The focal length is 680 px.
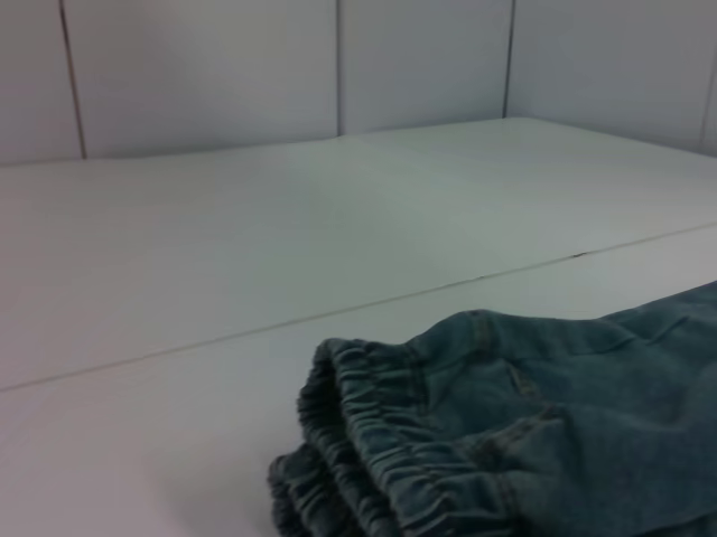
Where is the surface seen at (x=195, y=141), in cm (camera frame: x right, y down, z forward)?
(-23.0, -19.4, 101.7)

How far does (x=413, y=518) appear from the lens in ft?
0.838

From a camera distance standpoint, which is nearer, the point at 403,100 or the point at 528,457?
the point at 528,457

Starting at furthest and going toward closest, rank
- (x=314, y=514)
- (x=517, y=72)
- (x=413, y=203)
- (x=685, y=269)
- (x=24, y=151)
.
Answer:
1. (x=517, y=72)
2. (x=24, y=151)
3. (x=413, y=203)
4. (x=685, y=269)
5. (x=314, y=514)

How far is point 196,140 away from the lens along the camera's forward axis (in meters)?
1.018

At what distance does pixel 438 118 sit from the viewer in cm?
124.0

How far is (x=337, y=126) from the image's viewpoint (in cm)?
112.6

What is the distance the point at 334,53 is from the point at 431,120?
24.2 cm

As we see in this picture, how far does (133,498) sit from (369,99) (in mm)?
926

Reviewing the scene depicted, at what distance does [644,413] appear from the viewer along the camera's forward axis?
33.3 cm

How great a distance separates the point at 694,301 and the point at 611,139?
714 millimetres

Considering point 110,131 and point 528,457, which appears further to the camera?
point 110,131

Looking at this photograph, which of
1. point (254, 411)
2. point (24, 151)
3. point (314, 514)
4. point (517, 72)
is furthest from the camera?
point (517, 72)

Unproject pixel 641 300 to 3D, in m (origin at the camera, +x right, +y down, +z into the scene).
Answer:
(0.220, 0.021, 0.521)

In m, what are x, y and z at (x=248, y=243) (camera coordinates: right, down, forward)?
(-0.095, -0.027, 0.632)

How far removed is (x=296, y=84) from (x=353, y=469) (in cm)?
87.2

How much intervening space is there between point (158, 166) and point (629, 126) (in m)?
0.769

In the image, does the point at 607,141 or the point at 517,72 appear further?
the point at 517,72

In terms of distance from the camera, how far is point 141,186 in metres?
0.822

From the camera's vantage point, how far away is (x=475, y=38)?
123.8 centimetres

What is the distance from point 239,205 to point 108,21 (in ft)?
1.190

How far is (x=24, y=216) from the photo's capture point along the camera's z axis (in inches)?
27.84

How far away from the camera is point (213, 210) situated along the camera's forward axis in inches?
28.66
